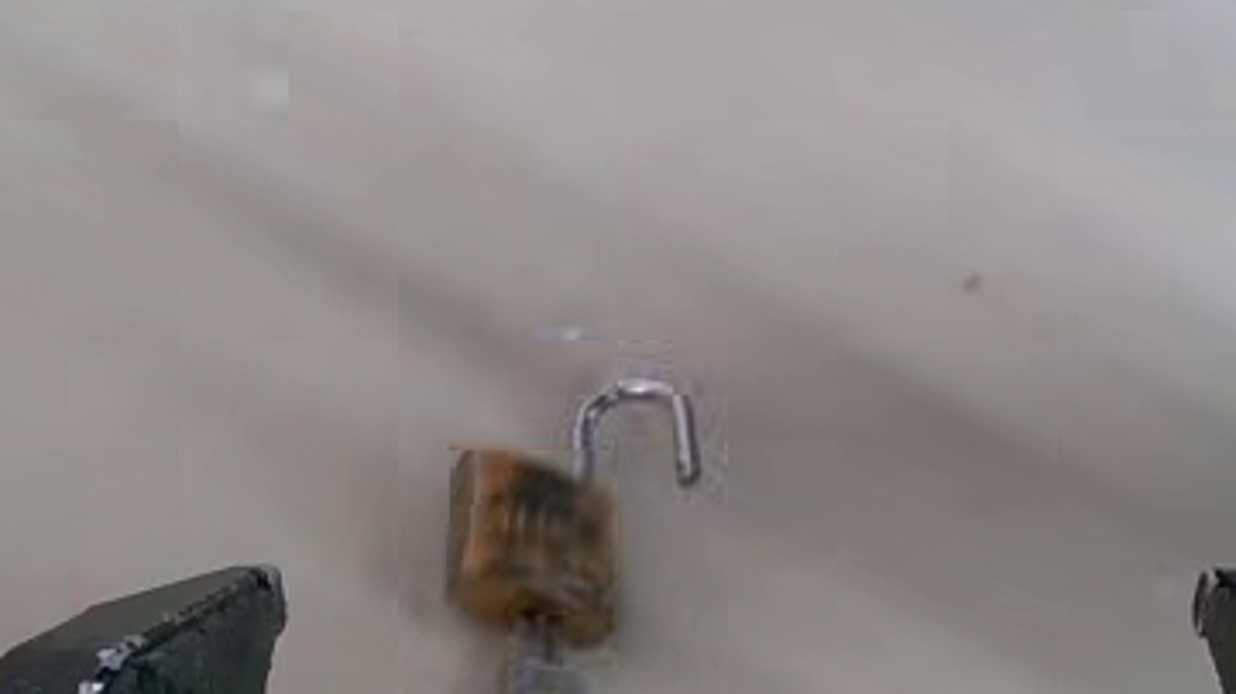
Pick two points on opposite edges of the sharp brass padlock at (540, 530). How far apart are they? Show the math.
Actual size ≈ 2.4 cm
Edge pixels: (453, 488), (617, 567)
Size in the image = √((617 - 453)² + (567 - 488)²) = 182 px
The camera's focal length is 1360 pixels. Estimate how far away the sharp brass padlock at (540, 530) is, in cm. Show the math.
Depth = focal length · actual size / size in the image = 1360 · 2.4 / 182 = 17.9 cm
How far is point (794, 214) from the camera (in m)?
0.268
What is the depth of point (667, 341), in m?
0.224
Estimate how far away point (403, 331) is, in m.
0.199
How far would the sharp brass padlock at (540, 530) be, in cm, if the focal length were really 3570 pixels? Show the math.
Depth = focal length · actual size / size in the image = 3570 · 2.4 / 182 = 47.1 cm
